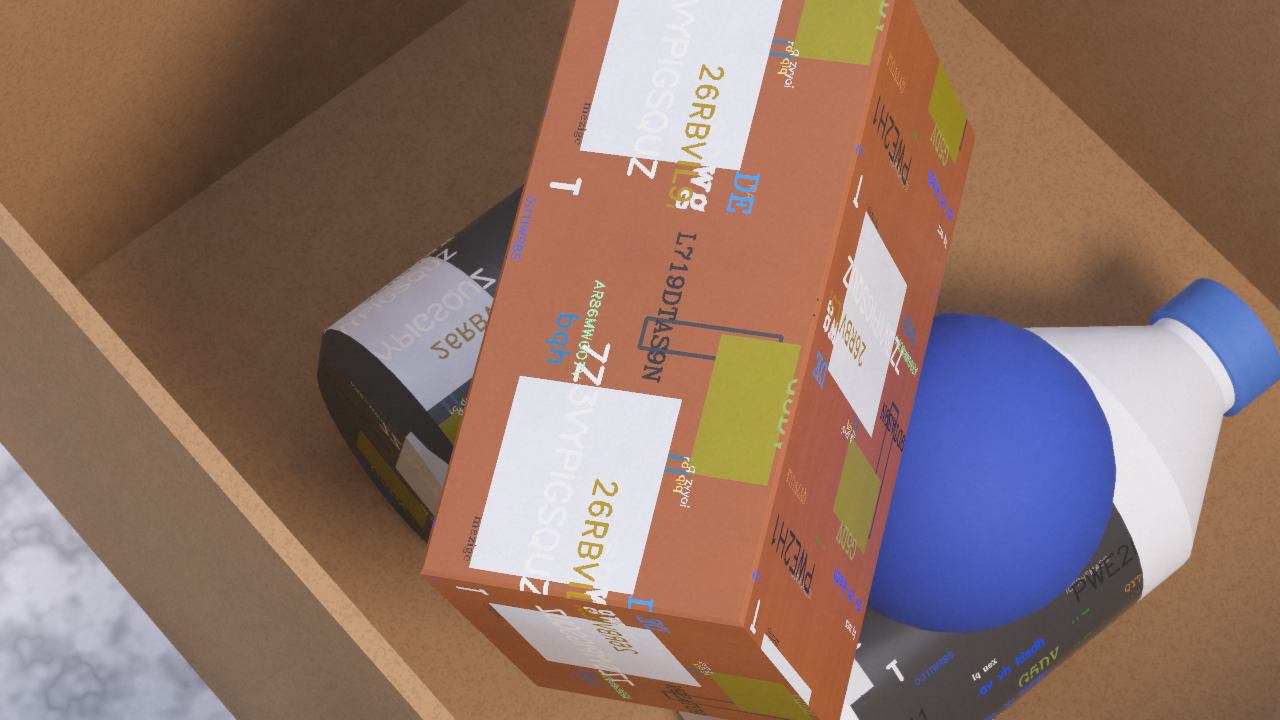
So which is further, pixel 50,704 or pixel 349,663? -> pixel 50,704
Verify: pixel 338,63 has smaller depth from the camera than the ball at 993,481. (Y/N) -> N.
Which one is closer up, pixel 41,273 or pixel 461,688? -> pixel 41,273
How far apart, point to point, are the ball at 993,481 and pixel 50,704 in centimetres? Leave out the unit. -> 24.7
From where this photo was taken, how far away is pixel 143,12 in centimetres? Leave out the unit. -> 87.4
